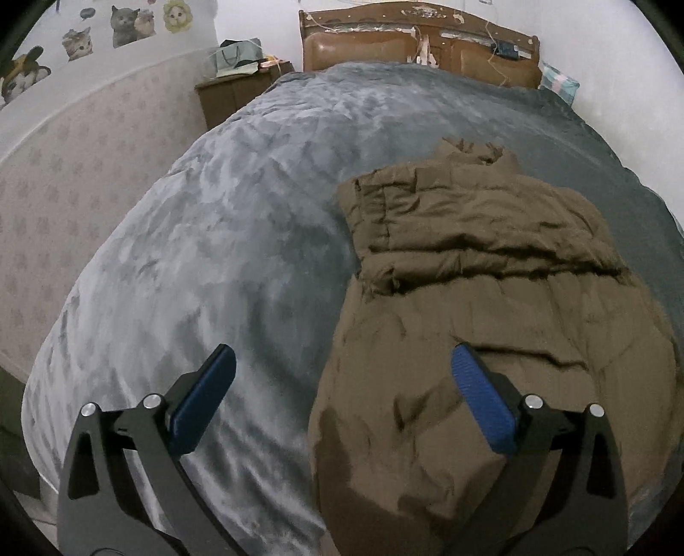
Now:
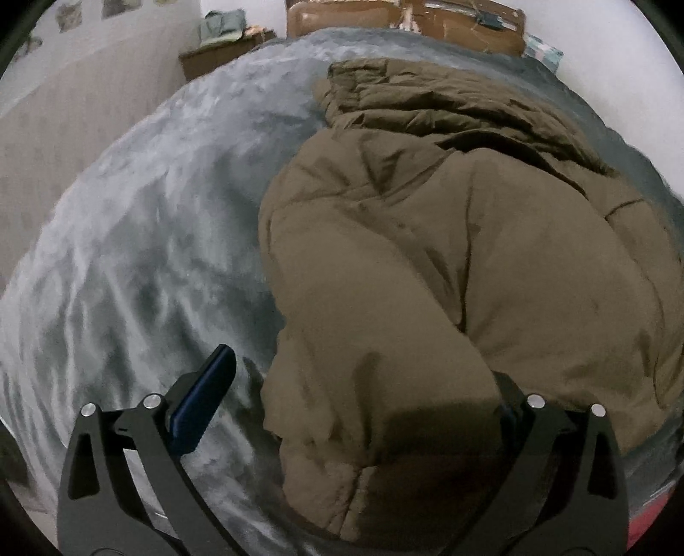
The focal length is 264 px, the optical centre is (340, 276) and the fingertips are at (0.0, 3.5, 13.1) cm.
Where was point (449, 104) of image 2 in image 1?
[480, 245]
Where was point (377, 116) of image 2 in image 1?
[407, 270]
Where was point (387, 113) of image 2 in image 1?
[417, 262]
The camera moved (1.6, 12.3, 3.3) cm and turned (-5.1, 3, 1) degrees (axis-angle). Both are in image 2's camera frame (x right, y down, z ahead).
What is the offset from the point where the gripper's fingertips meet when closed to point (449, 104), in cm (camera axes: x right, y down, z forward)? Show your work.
In image 1: (480, 245)
Lens distortion: too large to triangulate
Depth by eye: about 21.7 cm
Right of the camera: about 11.5 cm
Down from the camera: about -18.1 cm
Offset = (right, down, depth) - fingertips = (11.5, -18.1, 21.7) - (0.0, 3.5, 13.1) = (11.5, -21.6, 8.6) cm
Would the fingertips close on that exact spot? no
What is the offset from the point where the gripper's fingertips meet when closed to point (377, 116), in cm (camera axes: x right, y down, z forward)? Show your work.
In image 1: (407, 270)
Lens distortion: too large to triangulate
Depth by eye: about 22.0 cm
Right of the camera: about 3.5 cm
Down from the camera: about -15.4 cm
Offset = (right, down, depth) - fingertips = (3.5, -15.4, 22.0) - (0.0, 3.5, 13.1) = (3.5, -18.9, 8.9) cm
Would the fingertips close on that exact spot? no
